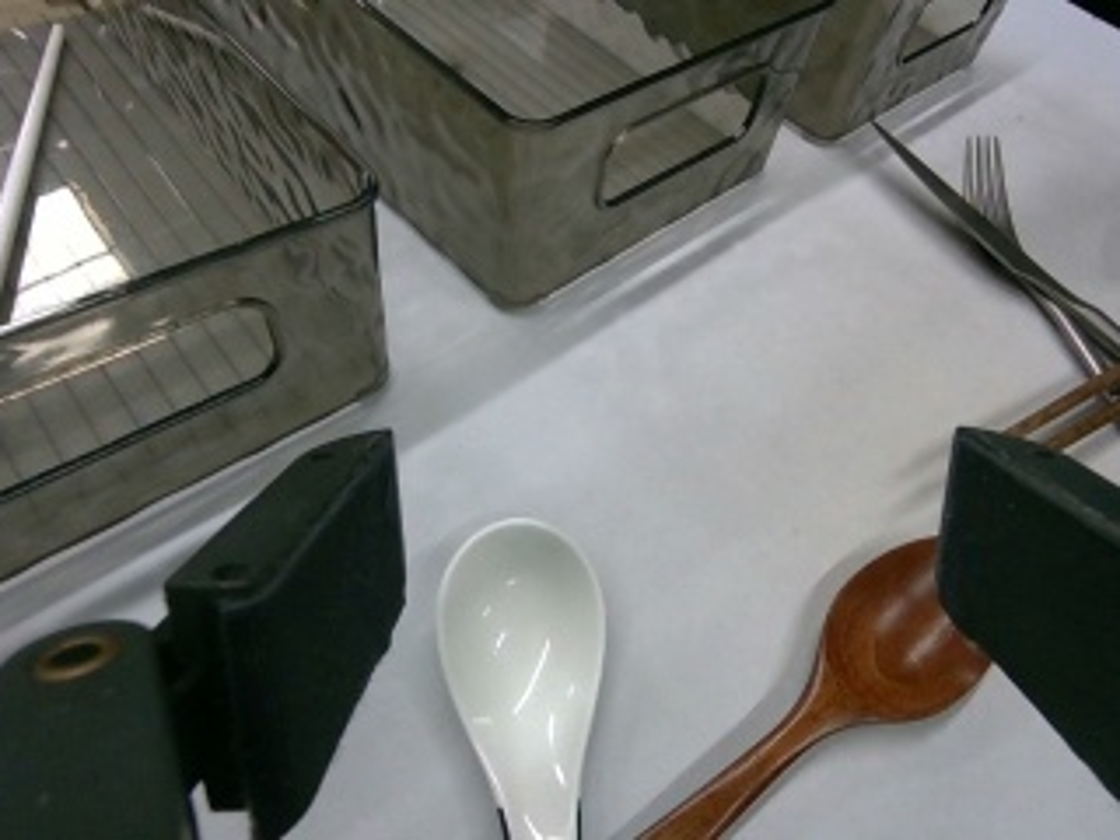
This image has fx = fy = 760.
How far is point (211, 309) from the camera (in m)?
0.17
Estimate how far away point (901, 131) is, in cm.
37.3
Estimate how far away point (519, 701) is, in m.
0.19
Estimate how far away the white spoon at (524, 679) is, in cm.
18.8
